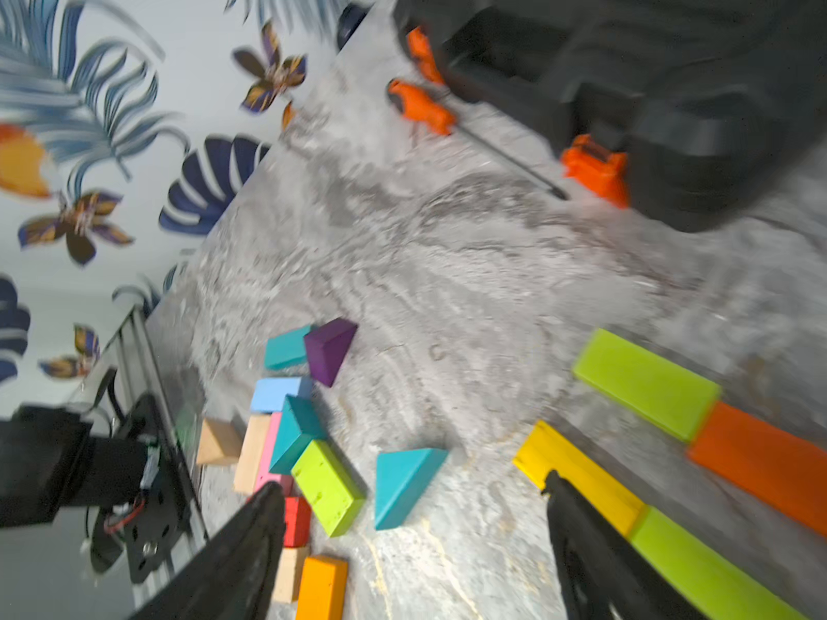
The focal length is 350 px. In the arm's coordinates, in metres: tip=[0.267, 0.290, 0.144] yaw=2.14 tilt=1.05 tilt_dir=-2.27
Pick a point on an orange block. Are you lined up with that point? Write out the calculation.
Orange block: pixel (821, 498)
Going straight down, the gripper lands at: (526, 507)
Error right in the image ≈ 0.121 m
Error up in the image ≈ 0.003 m
Image right, in the arm's axes = (cos(yaw), sin(yaw)) = (cos(2.14), sin(2.14)) = (-0.539, 0.842)
Image up, in the arm's axes = (-sin(yaw), cos(yaw)) = (-0.842, -0.539)
Move = error right × image right + error up × image up = 0.121 × (-0.539, 0.842) + 0.003 × (-0.842, -0.539) = (-0.068, 0.100) m
Target = tip + move = (0.267, 0.290) + (-0.068, 0.100) = (0.199, 0.390) m
Length of the move = √((-0.068)² + 0.100²) = 0.121 m
Lined up (within 0.02 m)? 0.121 ≥ 0.02, so no
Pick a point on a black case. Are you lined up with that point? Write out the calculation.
Black case: pixel (707, 87)
Going straight down, the gripper lands at: (526, 507)
Error right in the image ≈ 0.123 m
Error up in the image ≈ 0.157 m
Image right, in the arm's axes = (cos(yaw), sin(yaw)) = (cos(2.14), sin(2.14)) = (-0.539, 0.842)
Image up, in the arm's axes = (-sin(yaw), cos(yaw)) = (-0.842, -0.539)
Move = error right × image right + error up × image up = 0.123 × (-0.539, 0.842) + 0.157 × (-0.842, -0.539) = (-0.198, 0.019) m
Target = tip + move = (0.267, 0.290) + (-0.198, 0.019) = (0.069, 0.309) m
Length of the move = √((-0.198)² + 0.019²) = 0.199 m
Lined up (within 0.02 m)? 0.199 ≥ 0.02, so no
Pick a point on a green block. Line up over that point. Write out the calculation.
Green block: pixel (648, 384)
Going straight down, the gripper lands at: (526, 507)
Error right in the image ≈ 0.074 m
Error up in the image ≈ 0.053 m
Image right, in the arm's axes = (cos(yaw), sin(yaw)) = (cos(2.14), sin(2.14)) = (-0.539, 0.842)
Image up, in the arm's axes = (-sin(yaw), cos(yaw)) = (-0.842, -0.539)
Move = error right × image right + error up × image up = 0.074 × (-0.539, 0.842) + 0.053 × (-0.842, -0.539) = (-0.085, 0.034) m
Target = tip + move = (0.267, 0.290) + (-0.085, 0.034) = (0.182, 0.324) m
Length of the move = √((-0.085)² + 0.034²) = 0.092 m
Already lined up (within 0.02 m)? 0.092 ≥ 0.02, so no
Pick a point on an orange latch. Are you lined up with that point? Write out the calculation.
Orange latch: pixel (597, 166)
Going straight down, the gripper lands at: (526, 507)
Error right in the image ≈ 0.078 m
Error up in the image ≈ 0.172 m
Image right, in the arm's axes = (cos(yaw), sin(yaw)) = (cos(2.14), sin(2.14)) = (-0.539, 0.842)
Image up, in the arm's axes = (-sin(yaw), cos(yaw)) = (-0.842, -0.539)
Move = error right × image right + error up × image up = 0.078 × (-0.539, 0.842) + 0.172 × (-0.842, -0.539) = (-0.187, -0.027) m
Target = tip + move = (0.267, 0.290) + (-0.187, -0.027) = (0.080, 0.263) m
Length of the move = √((-0.187)² + (-0.027)²) = 0.189 m
Lined up (within 0.02 m)? 0.189 ≥ 0.02, so no
